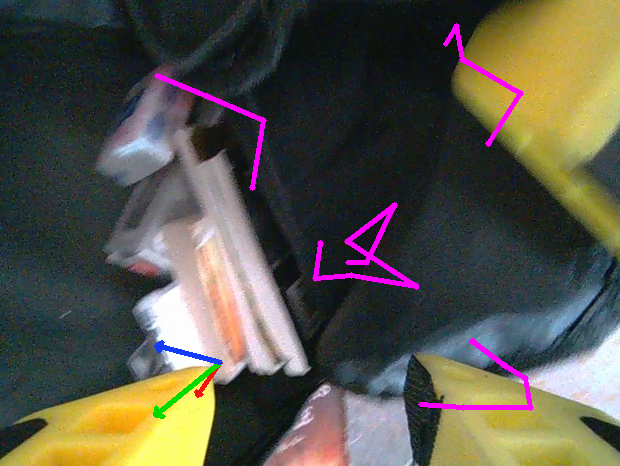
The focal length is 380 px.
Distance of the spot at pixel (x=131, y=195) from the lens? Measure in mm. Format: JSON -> {"result_mm": 271}
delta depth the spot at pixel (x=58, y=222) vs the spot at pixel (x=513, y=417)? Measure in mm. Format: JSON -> {"result_mm": 168}
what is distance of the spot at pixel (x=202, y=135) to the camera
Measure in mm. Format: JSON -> {"result_mm": 214}
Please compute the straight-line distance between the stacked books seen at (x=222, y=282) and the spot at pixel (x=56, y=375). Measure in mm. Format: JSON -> {"result_mm": 109}
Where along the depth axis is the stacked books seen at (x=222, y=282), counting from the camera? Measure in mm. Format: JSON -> {"result_mm": 230}
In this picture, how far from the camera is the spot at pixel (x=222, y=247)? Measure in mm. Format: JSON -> {"result_mm": 224}
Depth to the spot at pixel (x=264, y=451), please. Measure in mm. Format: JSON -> {"result_mm": 236}
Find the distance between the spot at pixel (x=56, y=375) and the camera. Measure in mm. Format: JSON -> {"result_mm": 218}
